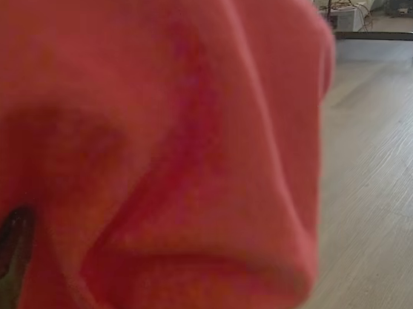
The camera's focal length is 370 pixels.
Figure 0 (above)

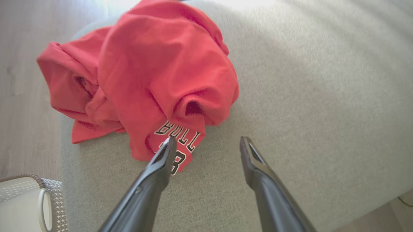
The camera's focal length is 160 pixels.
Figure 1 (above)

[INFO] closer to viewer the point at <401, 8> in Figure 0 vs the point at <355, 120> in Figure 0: The point at <355, 120> in Figure 0.
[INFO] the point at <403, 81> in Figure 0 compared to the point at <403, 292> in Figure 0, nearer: The point at <403, 292> in Figure 0.
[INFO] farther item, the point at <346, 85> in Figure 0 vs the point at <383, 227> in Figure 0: The point at <346, 85> in Figure 0.
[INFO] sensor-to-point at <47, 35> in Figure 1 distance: 80 cm.
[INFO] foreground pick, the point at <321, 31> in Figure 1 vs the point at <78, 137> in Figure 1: The point at <78, 137> in Figure 1.
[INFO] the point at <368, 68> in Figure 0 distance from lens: 209 cm.
